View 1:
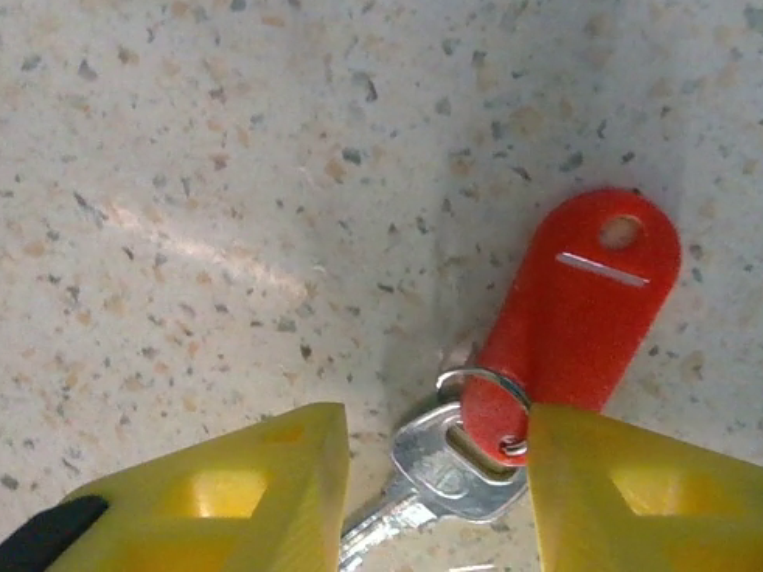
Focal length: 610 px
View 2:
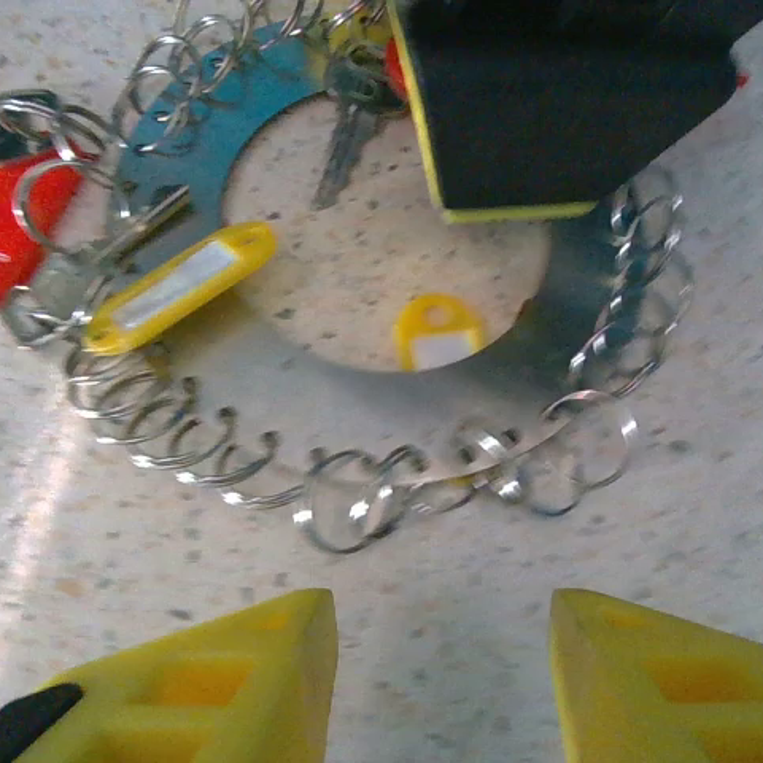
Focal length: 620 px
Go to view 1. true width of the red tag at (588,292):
0.8 inches
